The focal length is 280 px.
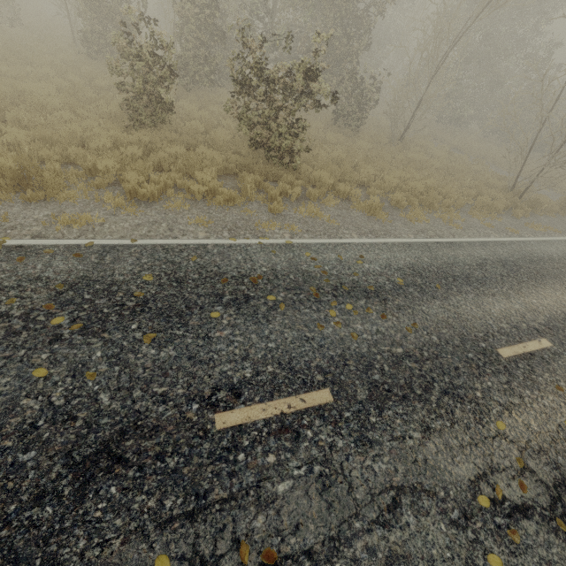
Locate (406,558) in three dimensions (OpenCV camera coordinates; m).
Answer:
(1.17, 2.61, 2.68)

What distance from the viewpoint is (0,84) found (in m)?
9.11

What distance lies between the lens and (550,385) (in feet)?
15.6

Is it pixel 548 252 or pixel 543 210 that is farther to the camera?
pixel 543 210

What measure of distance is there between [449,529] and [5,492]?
4.19 meters

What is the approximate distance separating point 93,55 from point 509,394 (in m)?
22.9

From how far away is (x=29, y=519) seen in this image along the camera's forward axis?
232cm

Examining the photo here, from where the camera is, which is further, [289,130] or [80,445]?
[289,130]

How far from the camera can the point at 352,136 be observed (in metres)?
15.5

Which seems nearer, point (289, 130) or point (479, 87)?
point (289, 130)

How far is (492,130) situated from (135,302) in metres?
32.3

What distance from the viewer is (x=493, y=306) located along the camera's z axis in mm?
6117

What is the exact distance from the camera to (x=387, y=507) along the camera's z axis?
2.95 m

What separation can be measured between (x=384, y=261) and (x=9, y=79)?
44.8 ft

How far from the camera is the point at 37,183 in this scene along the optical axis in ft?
20.6

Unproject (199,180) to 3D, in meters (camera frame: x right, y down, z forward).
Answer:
(-2.22, -2.71, 7.51)

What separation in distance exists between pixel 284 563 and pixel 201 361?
7.10 ft

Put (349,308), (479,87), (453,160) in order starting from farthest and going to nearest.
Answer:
(479,87)
(453,160)
(349,308)

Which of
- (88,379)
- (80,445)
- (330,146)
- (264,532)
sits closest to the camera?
(264,532)

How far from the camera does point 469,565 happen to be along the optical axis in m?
2.75

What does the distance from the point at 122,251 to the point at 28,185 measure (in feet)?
10.0

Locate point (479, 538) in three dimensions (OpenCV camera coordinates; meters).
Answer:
(2.04, 2.65, 2.94)

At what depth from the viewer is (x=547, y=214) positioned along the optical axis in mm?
13141
